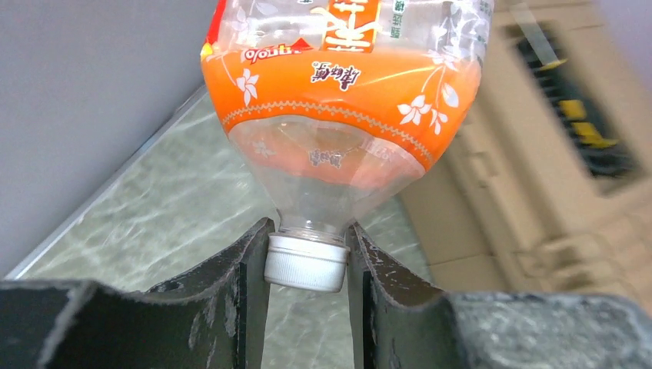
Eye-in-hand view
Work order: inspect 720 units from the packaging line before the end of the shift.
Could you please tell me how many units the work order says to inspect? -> 720 units
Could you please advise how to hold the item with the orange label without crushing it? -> Grip it gently by the neck.
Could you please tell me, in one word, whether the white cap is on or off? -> On
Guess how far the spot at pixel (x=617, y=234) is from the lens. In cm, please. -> 24.3cm
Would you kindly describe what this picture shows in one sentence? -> A black two-fingered gripper holds an upside-down clear container with an orange label by its neck, above a greenish-grey surface with a blurry tan case to the right.
